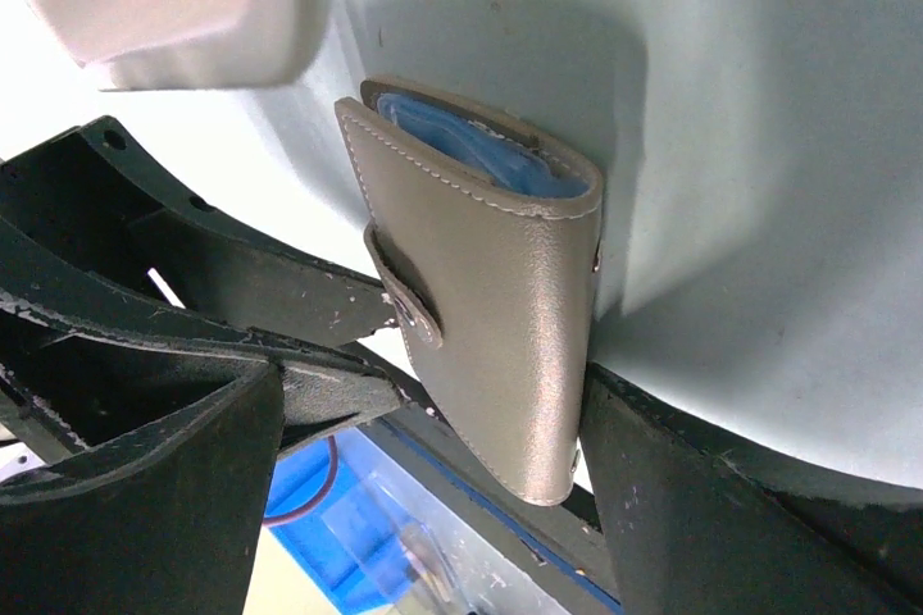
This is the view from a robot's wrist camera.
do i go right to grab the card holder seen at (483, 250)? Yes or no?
Yes
